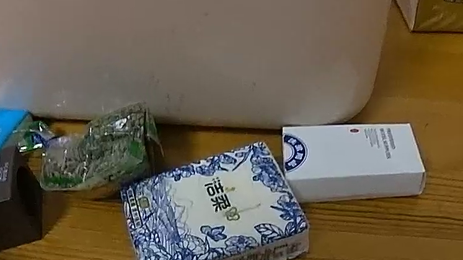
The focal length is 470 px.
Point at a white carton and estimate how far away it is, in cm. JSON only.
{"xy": [352, 161], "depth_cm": 19.3}
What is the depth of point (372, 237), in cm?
18.8
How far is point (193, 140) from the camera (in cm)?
22.3
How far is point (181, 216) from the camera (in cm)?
16.9
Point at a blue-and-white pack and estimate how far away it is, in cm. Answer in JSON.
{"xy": [216, 220], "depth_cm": 16.8}
